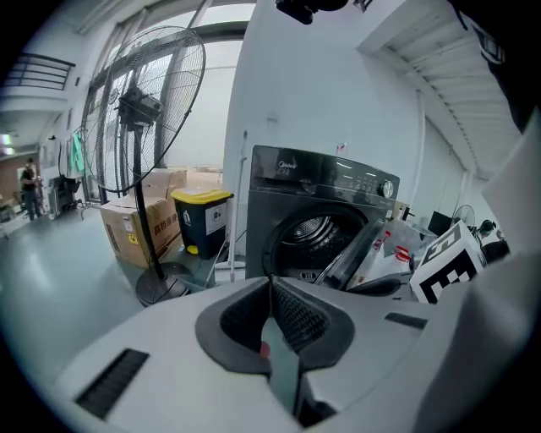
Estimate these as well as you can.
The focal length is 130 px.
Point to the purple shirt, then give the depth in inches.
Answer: purple shirt not found
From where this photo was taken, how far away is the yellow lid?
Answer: 33.1 in
